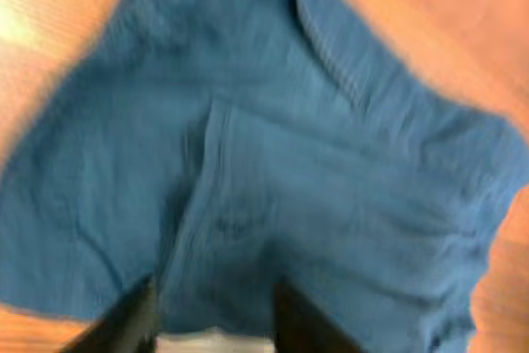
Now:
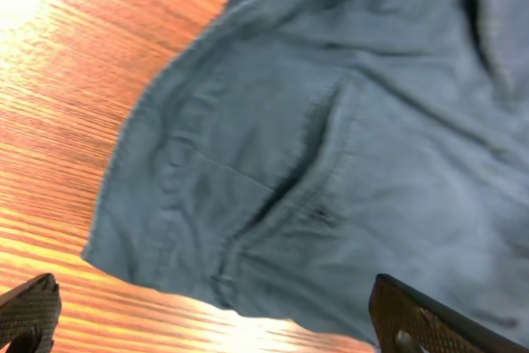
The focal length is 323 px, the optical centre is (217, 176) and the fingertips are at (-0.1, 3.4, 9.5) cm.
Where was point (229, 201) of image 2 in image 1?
[131, 231]
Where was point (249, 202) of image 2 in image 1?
[149, 230]
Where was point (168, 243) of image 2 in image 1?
[72, 266]
